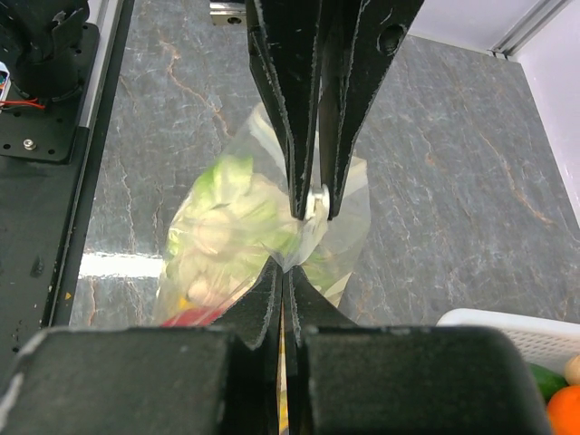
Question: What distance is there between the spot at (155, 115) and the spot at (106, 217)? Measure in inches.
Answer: 5.5 inches.

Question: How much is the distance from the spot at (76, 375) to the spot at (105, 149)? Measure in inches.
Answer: 16.4 inches.

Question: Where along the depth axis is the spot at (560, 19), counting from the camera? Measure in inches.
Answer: 25.5 inches.

